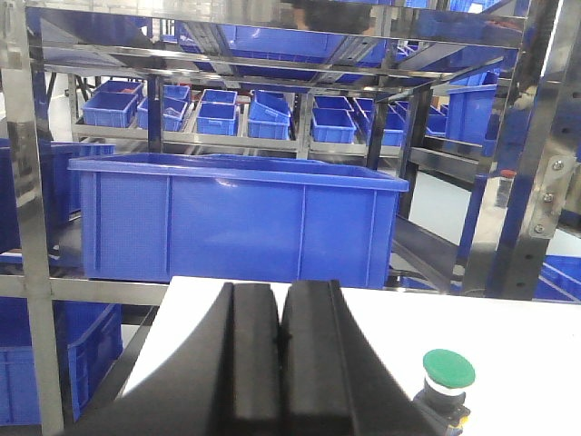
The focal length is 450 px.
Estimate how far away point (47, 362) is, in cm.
70.3
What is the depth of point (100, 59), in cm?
94.9
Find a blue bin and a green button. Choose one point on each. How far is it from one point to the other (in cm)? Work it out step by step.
Blue bin: pixel (236, 222), depth ≈ 61.9 cm
Green button: pixel (448, 371), depth ≈ 33.9 cm
Offset in the image plane ≈ 20.9 cm
Depth offset = 61.9 − 33.9 = 28.0 cm
Total distance = √(offset in the image plane² + depth offset²) = √(20.9² + 28.0²) = 34.9 cm
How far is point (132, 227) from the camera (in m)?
0.62
